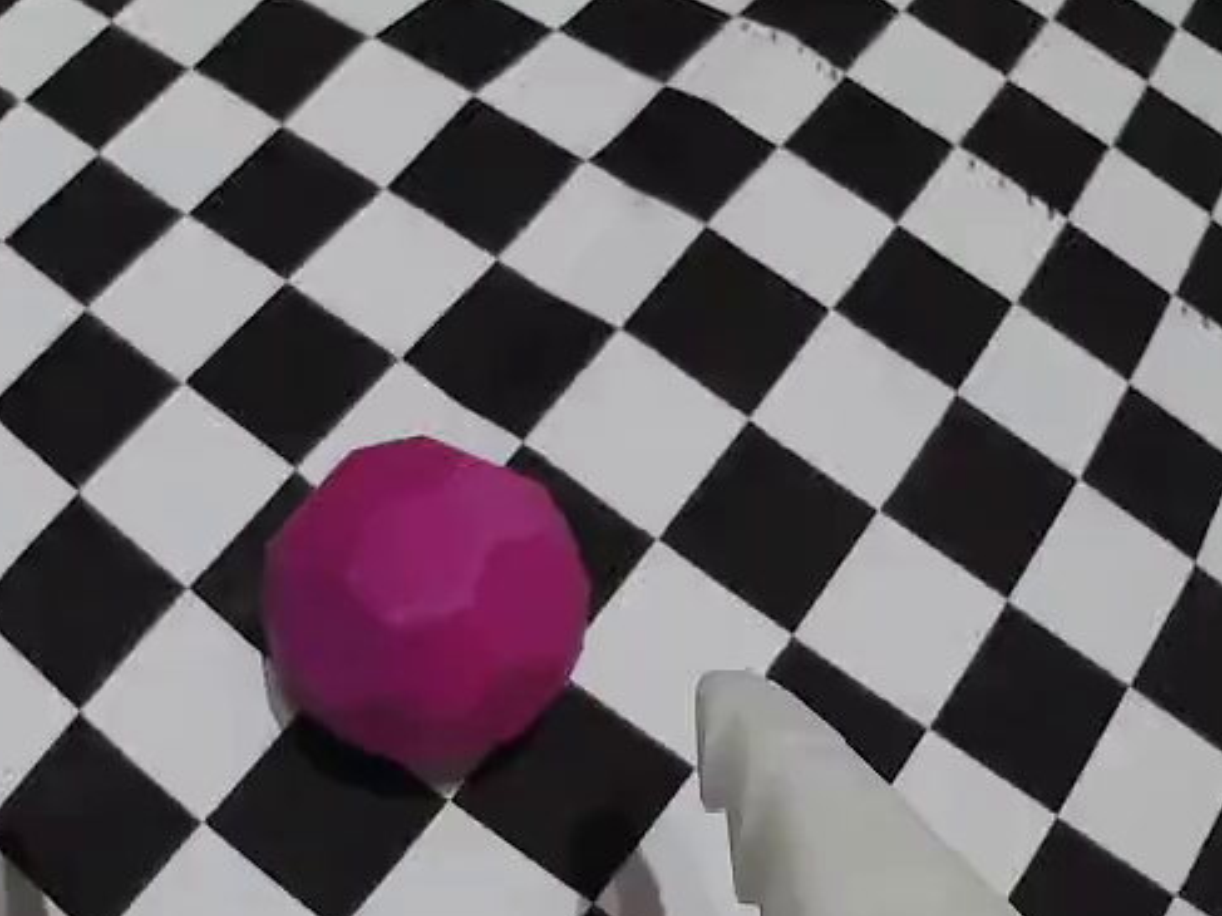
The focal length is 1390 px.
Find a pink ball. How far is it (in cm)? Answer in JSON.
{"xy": [425, 588], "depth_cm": 12.9}
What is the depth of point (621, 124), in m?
0.19
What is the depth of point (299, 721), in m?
0.15
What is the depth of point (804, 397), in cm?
17.5
